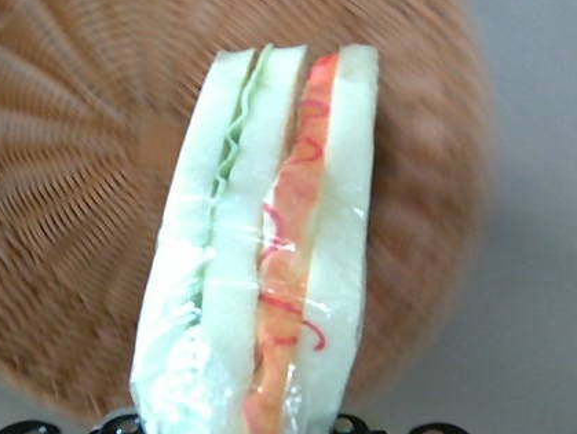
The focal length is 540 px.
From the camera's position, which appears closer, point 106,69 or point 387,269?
point 387,269

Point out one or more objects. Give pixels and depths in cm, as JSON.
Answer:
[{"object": "sandwich", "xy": [255, 287], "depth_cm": 11.4}]

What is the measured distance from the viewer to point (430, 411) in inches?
11.80

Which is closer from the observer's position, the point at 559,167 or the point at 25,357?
the point at 559,167

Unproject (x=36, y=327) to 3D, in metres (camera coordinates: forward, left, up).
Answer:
(0.294, 0.138, -0.061)

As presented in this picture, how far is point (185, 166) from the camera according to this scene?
133 millimetres

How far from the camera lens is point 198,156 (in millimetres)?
133

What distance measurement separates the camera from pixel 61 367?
0.287 metres

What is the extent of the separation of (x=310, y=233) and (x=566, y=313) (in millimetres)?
210

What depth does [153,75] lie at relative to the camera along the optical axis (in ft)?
0.869

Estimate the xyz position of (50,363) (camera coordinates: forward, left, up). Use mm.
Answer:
(287, 128, -78)

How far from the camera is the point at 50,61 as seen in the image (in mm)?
273

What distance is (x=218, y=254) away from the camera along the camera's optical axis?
4.67 inches

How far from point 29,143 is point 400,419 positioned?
256 millimetres

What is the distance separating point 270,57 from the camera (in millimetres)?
146

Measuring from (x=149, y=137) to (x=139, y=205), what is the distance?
1.49 inches

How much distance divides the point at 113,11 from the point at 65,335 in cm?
17.4

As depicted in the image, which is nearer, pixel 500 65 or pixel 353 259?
pixel 353 259
